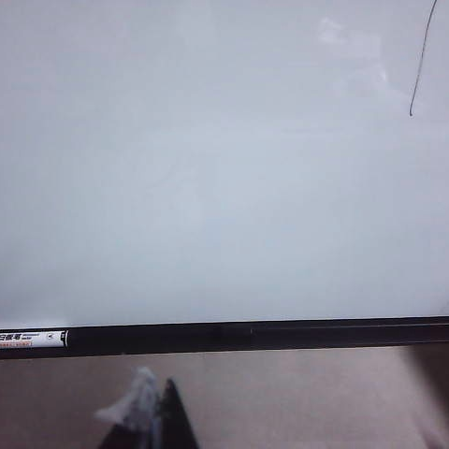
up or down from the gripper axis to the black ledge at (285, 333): Down
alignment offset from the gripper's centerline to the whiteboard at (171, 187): Left: 1.8 cm / down: 7.7 cm
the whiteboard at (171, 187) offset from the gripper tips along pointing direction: 28.9 cm
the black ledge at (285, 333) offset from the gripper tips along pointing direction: 28.2 cm
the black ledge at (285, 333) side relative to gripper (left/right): Right
